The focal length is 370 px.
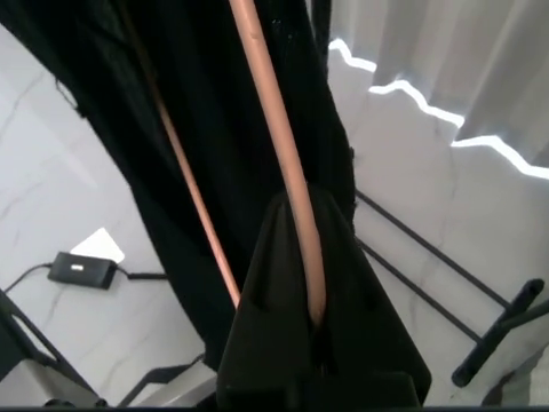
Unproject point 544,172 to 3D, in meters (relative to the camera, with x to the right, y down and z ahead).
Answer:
(0.926, -0.116, 1.271)

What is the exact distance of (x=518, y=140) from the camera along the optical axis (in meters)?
1.296

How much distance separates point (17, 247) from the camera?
51.20 inches

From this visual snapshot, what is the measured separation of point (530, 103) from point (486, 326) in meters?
0.719

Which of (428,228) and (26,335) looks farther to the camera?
(428,228)

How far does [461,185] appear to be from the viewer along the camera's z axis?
1290 mm

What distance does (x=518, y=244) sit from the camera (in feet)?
3.846

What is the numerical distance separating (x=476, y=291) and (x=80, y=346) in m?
1.216

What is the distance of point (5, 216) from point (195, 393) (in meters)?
1.081

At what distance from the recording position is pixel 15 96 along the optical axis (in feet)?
5.448

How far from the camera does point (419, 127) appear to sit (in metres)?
1.418

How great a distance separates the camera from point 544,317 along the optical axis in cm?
104.6

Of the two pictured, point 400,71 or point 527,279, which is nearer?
point 527,279

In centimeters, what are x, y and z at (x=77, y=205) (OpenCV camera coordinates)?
(-73.3, -0.3, 135.5)

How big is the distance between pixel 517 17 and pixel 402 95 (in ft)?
1.613

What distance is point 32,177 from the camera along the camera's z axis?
1.435 m

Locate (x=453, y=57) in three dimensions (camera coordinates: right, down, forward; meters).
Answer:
(0.616, -0.511, 1.276)

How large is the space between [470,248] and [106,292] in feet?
3.857

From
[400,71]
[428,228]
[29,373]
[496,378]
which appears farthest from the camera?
[400,71]

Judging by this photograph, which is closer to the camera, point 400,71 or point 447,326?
point 447,326

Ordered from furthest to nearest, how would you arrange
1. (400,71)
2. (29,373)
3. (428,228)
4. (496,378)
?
(400,71) → (428,228) → (496,378) → (29,373)

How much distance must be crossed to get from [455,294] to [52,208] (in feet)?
4.661

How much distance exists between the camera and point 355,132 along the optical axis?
4.714 ft
